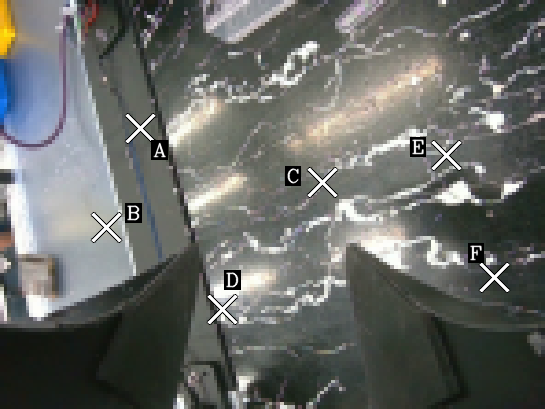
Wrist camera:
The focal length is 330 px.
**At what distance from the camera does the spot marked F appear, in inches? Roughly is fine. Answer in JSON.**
{"answer_in": 8}

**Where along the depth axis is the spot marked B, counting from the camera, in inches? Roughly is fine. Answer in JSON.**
{"answer_in": 19}

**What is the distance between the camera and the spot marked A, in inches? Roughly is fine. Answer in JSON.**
{"answer_in": 16}

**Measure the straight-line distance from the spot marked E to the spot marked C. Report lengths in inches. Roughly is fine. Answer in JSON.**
{"answer_in": 4}

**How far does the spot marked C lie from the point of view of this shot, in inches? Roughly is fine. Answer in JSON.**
{"answer_in": 11}

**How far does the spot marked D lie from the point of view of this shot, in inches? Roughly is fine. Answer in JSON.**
{"answer_in": 14}

